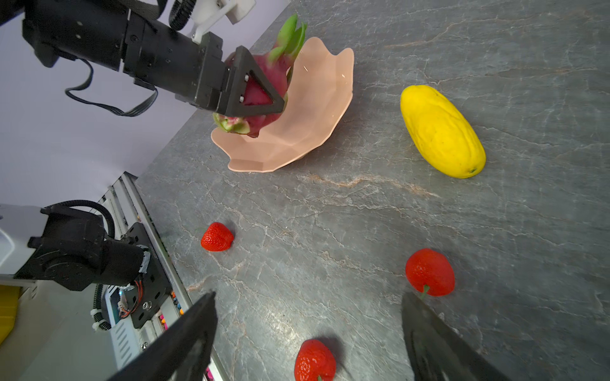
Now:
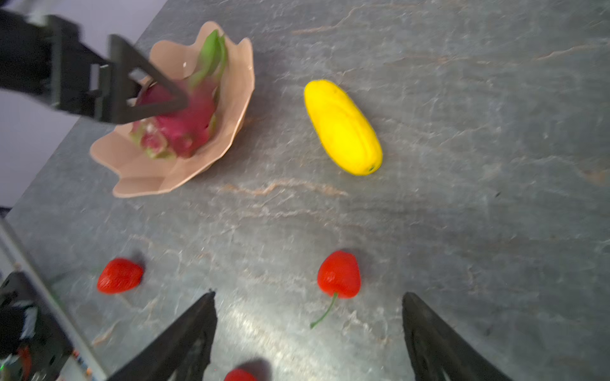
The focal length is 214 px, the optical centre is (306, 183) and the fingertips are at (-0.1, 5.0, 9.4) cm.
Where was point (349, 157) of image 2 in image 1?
[449, 157]
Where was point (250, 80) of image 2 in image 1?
[348, 85]
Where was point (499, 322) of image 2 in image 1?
out of view
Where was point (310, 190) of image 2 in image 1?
[397, 188]
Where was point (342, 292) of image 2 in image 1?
[432, 289]
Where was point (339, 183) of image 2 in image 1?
[429, 184]
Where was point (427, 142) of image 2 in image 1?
[539, 153]
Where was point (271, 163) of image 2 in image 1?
[356, 160]
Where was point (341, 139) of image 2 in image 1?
[442, 138]
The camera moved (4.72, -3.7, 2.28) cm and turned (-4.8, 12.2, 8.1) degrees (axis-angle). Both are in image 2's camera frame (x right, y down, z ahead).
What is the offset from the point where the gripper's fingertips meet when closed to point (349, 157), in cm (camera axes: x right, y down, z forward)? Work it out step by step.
In image 1: (449, 157)
Lens distortion: small
Without the rotation = (449, 157) rotated by (4.8, -12.2, -8.1) degrees = (387, 127)
Shift in x = 387 - 349 = 38 px
Pixels from centre = 387 - 306 = 81 px
Depth = (focal length · move right - pixels from centre · move ahead) / shift = (214 · 4.72 - 81 · 2.28) / 38 = (1010.08 - 184.68) / 38 = 825.4 / 38 = 21.7 cm
Right of the camera = (x - centre x) · depth / focal length = (349 - 306) · 21.7 / 214 = 4.4 cm
Down from the camera = (y - centre y) · depth / focal length = (157 - 183) · 21.7 / 214 = -2.6 cm
Offset = (right, down, depth) - fingertips = (4.4, -2.6, 21.7) - (-0.1, 5.0, 9.4) = (4.5, -7.6, 12.3) cm
Between the fingers? no
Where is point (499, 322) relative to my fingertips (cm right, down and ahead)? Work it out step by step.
In image 1: out of view, so can't triangulate
Depth ≈ 17.7 cm
Right of the camera ≈ 16.0 cm
Down from the camera ≈ 10.8 cm
Offset = (right, down, depth) - fingertips = (16.0, 10.8, 17.7) - (-0.1, 5.0, 9.4) = (16.1, 5.8, 8.3) cm
Between the fingers? no
